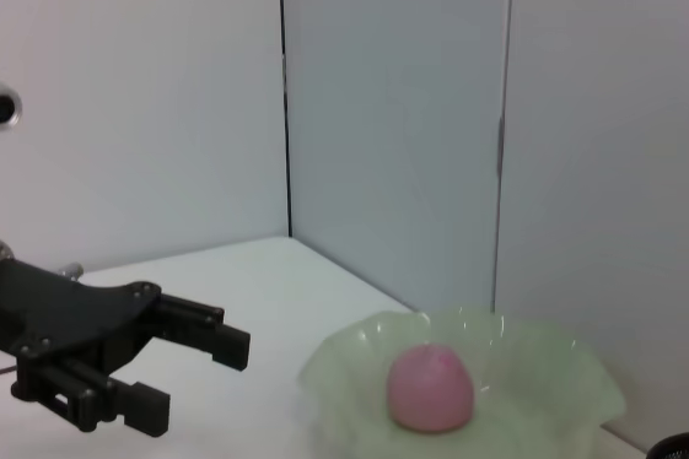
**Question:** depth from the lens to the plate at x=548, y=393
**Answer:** It's about 548 mm away.

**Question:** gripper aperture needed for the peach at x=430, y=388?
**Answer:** Around 64 mm, I'd say.

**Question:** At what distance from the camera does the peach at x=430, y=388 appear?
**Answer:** I'd say 529 mm.

